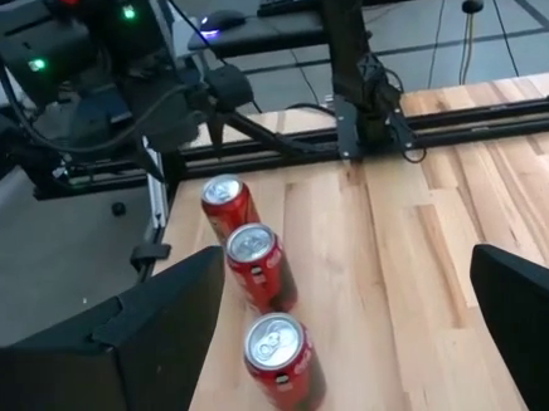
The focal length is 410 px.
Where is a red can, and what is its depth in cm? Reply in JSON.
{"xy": [229, 206], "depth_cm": 51.5}
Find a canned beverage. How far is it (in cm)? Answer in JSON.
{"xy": [282, 362], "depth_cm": 35.3}
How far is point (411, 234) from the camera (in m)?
0.58
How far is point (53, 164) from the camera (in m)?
0.73
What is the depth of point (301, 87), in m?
2.50
